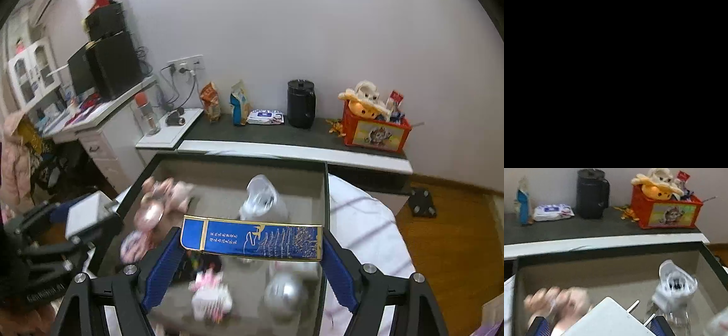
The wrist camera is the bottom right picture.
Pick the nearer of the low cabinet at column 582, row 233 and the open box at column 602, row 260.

The open box

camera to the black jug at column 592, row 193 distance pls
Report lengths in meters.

Approx. 0.899 meters

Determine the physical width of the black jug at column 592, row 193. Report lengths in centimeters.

Approx. 15.7 centimeters

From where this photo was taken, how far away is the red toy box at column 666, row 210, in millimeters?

Approx. 926 millimeters

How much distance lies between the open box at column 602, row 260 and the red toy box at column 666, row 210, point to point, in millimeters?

Approx. 766 millimeters

